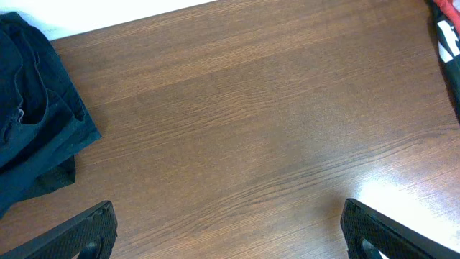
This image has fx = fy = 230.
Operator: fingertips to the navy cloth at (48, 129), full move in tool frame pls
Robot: 29.1 centimeters left, 9.0 centimeters down, 25.9 centimeters forward
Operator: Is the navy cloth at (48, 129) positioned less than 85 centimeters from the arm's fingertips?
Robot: Yes
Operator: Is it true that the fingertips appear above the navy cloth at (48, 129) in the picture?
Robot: No
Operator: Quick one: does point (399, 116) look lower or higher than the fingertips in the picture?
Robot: Higher
